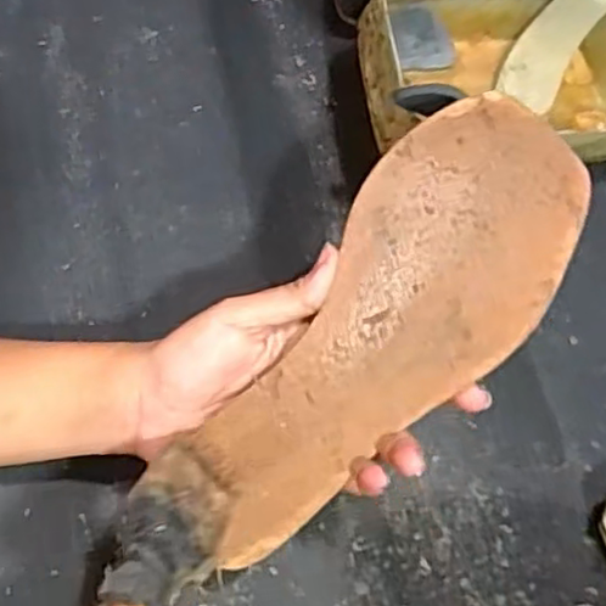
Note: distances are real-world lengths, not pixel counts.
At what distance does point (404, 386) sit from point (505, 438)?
159mm

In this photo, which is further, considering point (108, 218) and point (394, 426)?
point (108, 218)

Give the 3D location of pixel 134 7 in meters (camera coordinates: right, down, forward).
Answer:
(-0.115, -0.204, 0.502)

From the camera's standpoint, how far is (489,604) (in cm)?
46.8

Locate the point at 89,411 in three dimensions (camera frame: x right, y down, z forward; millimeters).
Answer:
(-97, 48, 347)

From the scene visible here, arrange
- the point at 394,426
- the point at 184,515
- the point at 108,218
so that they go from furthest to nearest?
1. the point at 108,218
2. the point at 394,426
3. the point at 184,515

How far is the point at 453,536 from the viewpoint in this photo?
0.477 meters

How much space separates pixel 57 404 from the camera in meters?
0.345

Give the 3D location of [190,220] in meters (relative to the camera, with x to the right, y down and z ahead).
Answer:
(-0.069, -0.050, 0.465)

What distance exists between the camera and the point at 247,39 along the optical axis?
0.536 meters

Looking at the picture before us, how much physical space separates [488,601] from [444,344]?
184mm

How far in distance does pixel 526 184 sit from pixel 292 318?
4.60 inches

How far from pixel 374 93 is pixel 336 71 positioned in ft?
0.305

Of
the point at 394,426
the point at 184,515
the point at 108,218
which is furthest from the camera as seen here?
the point at 108,218

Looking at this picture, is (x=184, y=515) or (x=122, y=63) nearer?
(x=184, y=515)

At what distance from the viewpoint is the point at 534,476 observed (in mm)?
480

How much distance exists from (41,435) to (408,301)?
6.80 inches

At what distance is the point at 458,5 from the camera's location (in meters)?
0.529

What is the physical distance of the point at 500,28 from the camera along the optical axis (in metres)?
0.545

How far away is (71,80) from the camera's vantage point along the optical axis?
48.0 centimetres

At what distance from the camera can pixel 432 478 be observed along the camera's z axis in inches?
19.12

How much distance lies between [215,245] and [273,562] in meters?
0.172
